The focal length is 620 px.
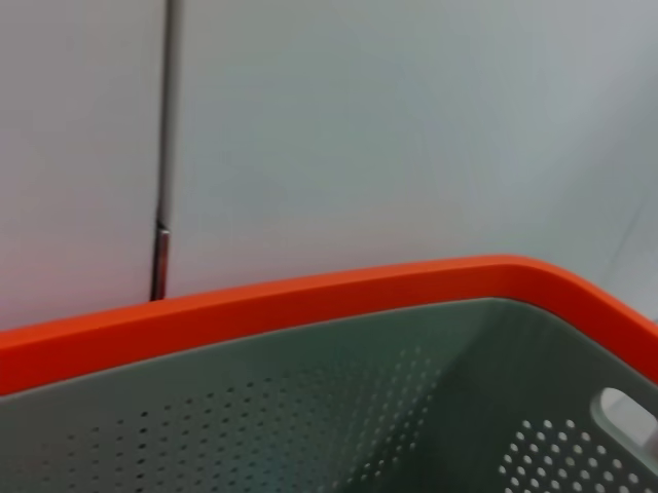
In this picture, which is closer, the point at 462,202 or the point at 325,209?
the point at 325,209

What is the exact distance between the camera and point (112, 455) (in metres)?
0.270

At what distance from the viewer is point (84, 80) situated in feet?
0.674

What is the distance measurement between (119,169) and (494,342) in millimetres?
228

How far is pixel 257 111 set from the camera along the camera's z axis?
9.55 inches

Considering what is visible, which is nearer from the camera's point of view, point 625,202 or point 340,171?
point 340,171

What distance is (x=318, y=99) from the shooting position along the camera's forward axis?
255 mm

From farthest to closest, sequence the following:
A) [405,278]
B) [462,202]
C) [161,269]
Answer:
[462,202] → [405,278] → [161,269]

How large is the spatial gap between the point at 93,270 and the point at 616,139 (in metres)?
0.332

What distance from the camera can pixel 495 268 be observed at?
333mm

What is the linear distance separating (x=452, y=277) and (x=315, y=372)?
3.36 inches

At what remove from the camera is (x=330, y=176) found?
0.282 meters

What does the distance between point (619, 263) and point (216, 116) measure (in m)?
0.407

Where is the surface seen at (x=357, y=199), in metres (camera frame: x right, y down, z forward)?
(0.017, -0.024, 0.300)

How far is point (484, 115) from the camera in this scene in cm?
32.0

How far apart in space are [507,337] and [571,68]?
0.151 meters

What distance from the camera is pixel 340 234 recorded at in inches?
12.06

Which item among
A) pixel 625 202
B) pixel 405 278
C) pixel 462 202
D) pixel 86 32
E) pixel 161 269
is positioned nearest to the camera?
pixel 86 32

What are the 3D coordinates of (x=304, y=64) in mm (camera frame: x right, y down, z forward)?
(-7, -72, 243)

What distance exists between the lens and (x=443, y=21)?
0.889 feet

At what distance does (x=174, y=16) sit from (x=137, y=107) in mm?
33

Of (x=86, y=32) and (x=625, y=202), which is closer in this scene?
(x=86, y=32)

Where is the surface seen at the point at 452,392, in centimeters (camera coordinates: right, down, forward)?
(7.7, 8.4, 37.2)
